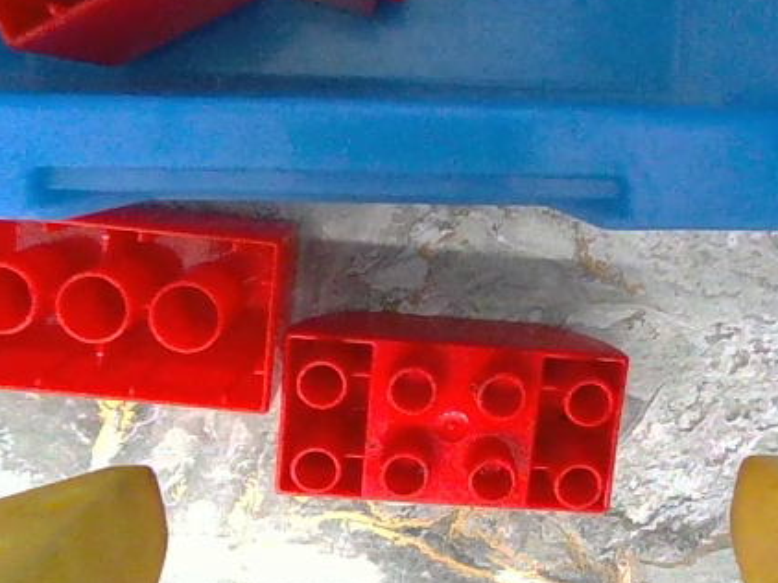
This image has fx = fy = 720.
The blue bin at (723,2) sits on which side of the fingers, left or right?
right

Along the approach direction, how far must the gripper still advance to reach the askew outer red brick at (458,412)? Answer in cm. A rough figure will do. Digits only.
3

What forward advance puts the fingertips level with the blue bin? Answer in cm. A rough figure will do. Digits only.
6

